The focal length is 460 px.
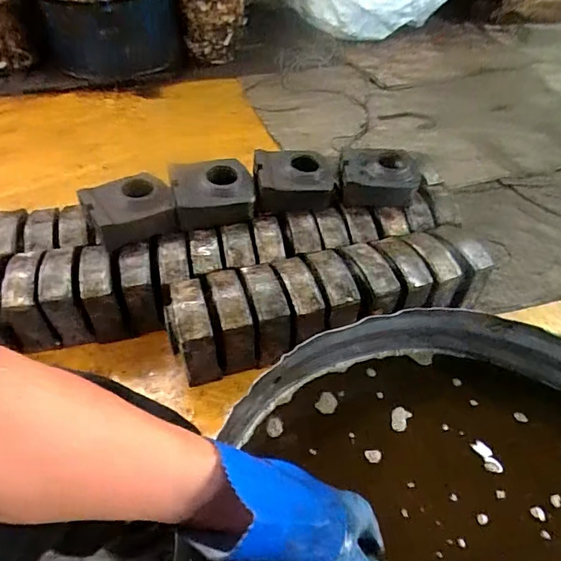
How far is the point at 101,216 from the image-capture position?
1020mm

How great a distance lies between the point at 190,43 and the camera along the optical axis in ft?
7.102

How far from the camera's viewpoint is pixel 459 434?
578mm

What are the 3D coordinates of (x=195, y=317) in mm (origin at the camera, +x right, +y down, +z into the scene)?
(-166, 72, 904)

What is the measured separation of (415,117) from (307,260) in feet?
3.869

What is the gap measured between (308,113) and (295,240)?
96.8cm

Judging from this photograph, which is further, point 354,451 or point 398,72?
point 398,72

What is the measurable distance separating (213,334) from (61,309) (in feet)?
1.110

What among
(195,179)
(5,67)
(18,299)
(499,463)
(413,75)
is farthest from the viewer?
(413,75)

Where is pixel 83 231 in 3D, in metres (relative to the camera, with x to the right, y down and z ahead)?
(-0.462, -0.115, 1.089)

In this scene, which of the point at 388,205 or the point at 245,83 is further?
the point at 245,83

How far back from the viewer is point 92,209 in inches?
40.16

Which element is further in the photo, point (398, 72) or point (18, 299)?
point (398, 72)

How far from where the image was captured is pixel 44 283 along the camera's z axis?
0.959 meters

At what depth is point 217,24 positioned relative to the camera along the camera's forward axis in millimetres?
2018

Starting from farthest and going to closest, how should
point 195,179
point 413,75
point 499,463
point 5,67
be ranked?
point 413,75 → point 5,67 → point 195,179 → point 499,463

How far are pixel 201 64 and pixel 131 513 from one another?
2.347 meters

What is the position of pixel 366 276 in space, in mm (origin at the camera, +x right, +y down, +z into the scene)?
(184, -9, 985)

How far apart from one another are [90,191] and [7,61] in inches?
58.40

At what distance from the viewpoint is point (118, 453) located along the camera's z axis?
12.29 inches

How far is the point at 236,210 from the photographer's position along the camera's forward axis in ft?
3.539

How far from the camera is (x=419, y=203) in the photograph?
1.162m

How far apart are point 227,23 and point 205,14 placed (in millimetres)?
104
